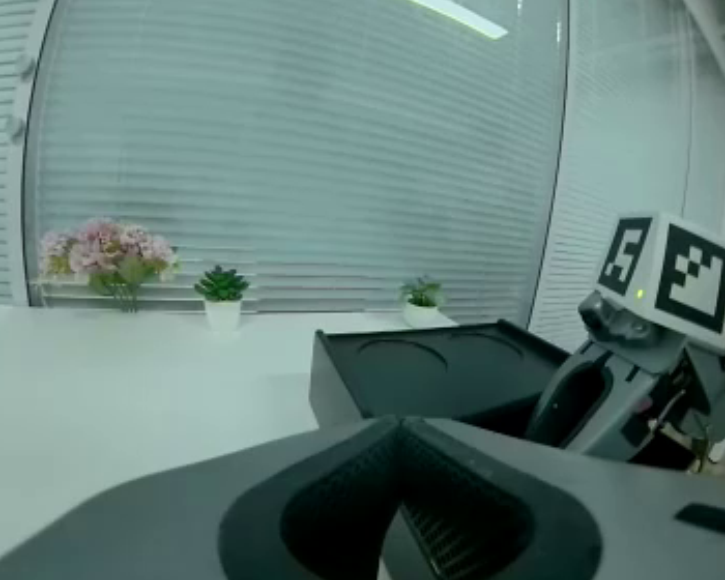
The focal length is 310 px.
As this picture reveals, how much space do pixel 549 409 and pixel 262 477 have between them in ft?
0.716

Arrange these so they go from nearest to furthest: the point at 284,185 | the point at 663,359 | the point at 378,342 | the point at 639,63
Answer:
the point at 663,359 → the point at 378,342 → the point at 284,185 → the point at 639,63

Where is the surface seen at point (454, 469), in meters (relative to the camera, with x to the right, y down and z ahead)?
(0.025, 0.051, 0.079)

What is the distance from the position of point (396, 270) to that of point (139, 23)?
0.607m

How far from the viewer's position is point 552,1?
0.528 meters

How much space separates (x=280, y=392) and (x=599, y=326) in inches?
11.94

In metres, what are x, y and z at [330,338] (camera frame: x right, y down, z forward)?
(-0.031, 0.047, 0.298)

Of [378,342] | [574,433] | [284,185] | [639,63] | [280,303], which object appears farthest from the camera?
[639,63]

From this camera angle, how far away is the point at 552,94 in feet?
1.970

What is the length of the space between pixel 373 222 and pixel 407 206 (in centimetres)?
7.2

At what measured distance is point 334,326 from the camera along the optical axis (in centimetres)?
51.4

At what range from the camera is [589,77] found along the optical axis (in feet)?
2.058

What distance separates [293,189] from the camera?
48.8 centimetres

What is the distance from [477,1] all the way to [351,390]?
766mm

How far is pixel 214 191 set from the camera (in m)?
0.449

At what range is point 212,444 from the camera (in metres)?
0.240

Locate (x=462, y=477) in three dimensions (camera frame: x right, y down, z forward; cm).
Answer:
(2.6, 5.1, 7.5)

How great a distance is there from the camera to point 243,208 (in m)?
0.471

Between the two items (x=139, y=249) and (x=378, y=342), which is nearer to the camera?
(x=378, y=342)

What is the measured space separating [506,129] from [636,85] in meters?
0.716

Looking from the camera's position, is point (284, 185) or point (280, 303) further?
point (280, 303)

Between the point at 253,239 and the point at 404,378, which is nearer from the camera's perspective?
the point at 404,378

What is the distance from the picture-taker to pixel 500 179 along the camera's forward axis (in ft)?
2.010
